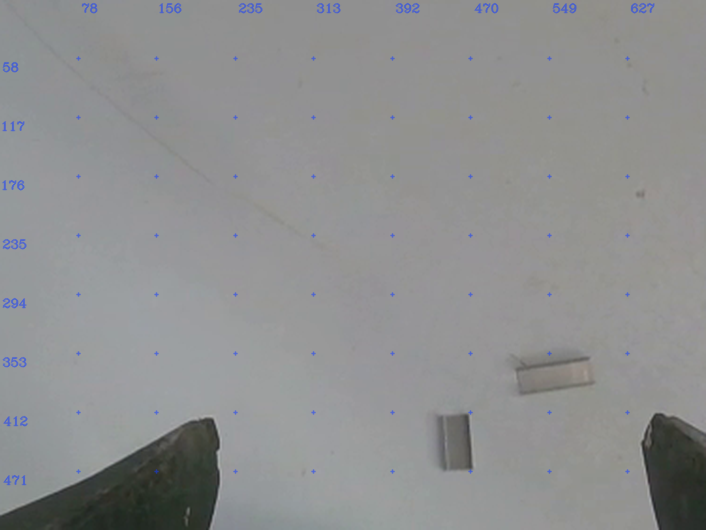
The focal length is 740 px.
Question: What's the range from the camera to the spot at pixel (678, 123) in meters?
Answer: Roughly 0.359 m

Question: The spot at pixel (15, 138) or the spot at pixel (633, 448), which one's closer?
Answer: The spot at pixel (633, 448)

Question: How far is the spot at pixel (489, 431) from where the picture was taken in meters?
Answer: Roughly 0.332 m

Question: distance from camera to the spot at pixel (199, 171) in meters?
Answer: Roughly 0.396 m

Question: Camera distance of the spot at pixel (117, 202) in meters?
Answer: Roughly 0.400 m

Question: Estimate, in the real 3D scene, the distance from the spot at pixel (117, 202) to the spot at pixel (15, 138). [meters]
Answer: Roughly 0.072 m

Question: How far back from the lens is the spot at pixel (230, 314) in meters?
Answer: Roughly 0.371 m

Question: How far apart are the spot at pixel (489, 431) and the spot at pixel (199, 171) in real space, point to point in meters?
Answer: Roughly 0.201 m

